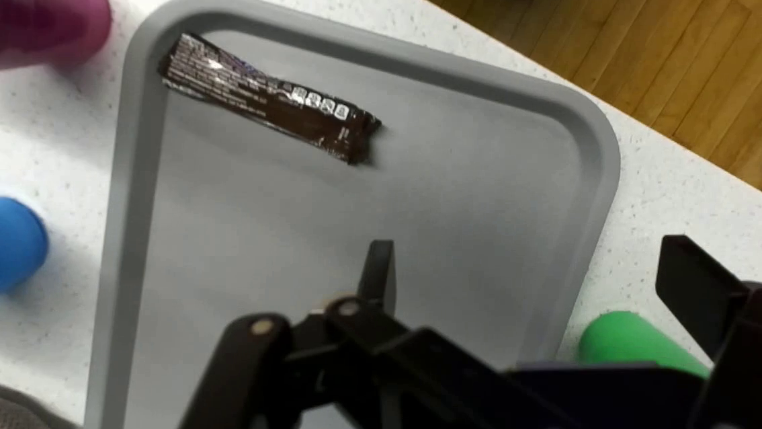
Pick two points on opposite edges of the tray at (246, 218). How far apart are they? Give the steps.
True span ≈ 31.0 cm
Opposite edges: (107, 215), (586, 269)
Span in the image = sqrt((586 - 107)^2 + (269 - 215)^2) = 482 px
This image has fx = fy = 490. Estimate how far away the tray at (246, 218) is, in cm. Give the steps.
Depth = focal length * true span / span in the image = 490 * 31.0 / 482 = 31.5 cm
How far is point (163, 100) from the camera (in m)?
0.30
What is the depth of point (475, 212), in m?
0.33
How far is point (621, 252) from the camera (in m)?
0.34
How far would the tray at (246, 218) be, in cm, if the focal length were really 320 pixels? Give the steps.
Depth = focal length * true span / span in the image = 320 * 31.0 / 482 = 20.6 cm
